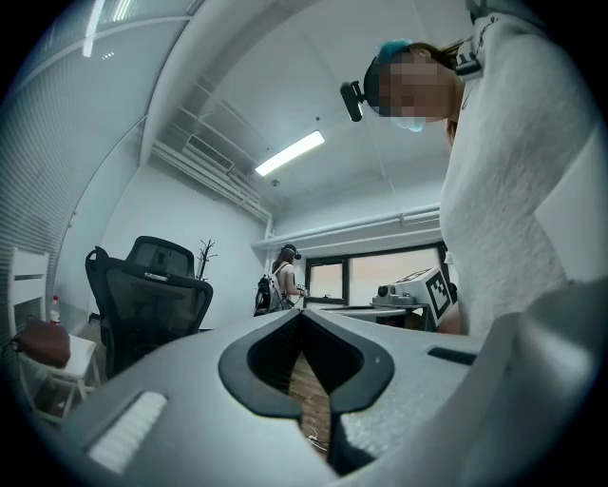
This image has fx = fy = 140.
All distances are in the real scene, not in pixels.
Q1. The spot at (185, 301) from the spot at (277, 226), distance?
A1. 10.1 ft

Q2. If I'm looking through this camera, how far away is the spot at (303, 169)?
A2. 9.0 ft

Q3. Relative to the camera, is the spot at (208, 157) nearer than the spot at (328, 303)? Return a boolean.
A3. true

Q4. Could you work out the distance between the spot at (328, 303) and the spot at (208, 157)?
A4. 11.4 ft

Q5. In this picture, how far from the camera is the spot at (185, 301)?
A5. 1.7 ft

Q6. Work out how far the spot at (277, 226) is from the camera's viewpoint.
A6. 11.7 ft

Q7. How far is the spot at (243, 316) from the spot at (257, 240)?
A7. 6.0 ft

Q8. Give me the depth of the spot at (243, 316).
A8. 9.0 ft

